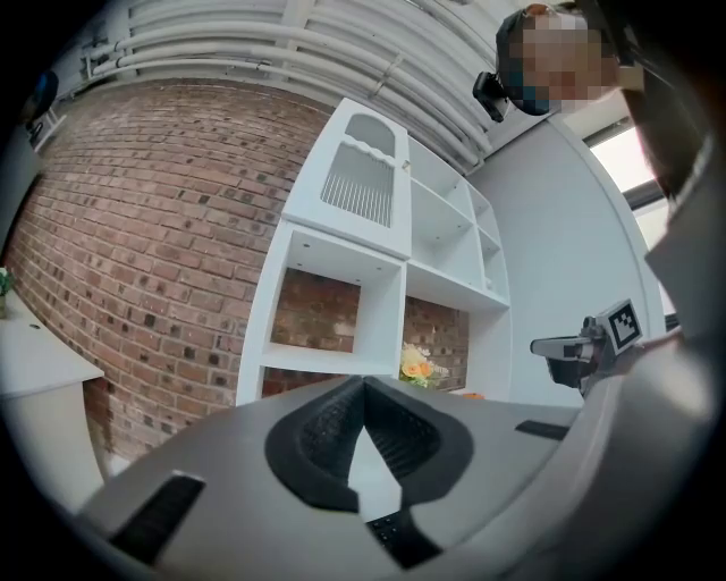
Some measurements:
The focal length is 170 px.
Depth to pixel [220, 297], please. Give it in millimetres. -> about 445 mm
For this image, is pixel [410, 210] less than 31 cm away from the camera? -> nope
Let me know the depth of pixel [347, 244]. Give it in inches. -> about 13.4 in
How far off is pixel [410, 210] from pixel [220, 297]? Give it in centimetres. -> about 61.8 cm
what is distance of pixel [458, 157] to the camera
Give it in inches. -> about 43.1 in
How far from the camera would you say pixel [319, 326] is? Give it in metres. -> about 0.580 m
